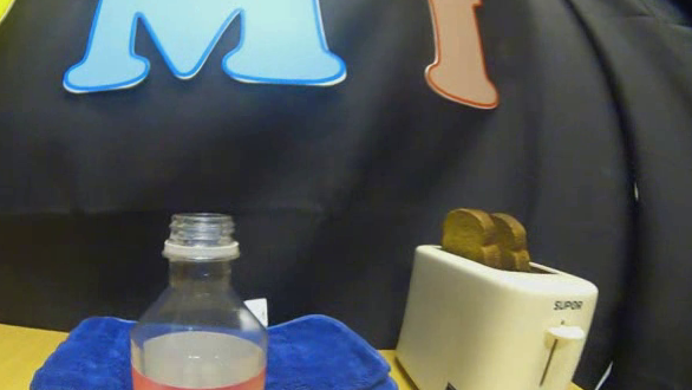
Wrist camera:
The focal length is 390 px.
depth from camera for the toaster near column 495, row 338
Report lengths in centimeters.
25.9 centimeters

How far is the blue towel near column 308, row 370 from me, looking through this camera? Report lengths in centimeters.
31.2 centimeters

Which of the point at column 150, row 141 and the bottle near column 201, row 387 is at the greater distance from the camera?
the point at column 150, row 141

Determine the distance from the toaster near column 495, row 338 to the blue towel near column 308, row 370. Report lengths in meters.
0.176 meters

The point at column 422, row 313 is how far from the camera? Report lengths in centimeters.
39.2 centimeters

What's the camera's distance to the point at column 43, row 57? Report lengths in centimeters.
36.5 centimeters

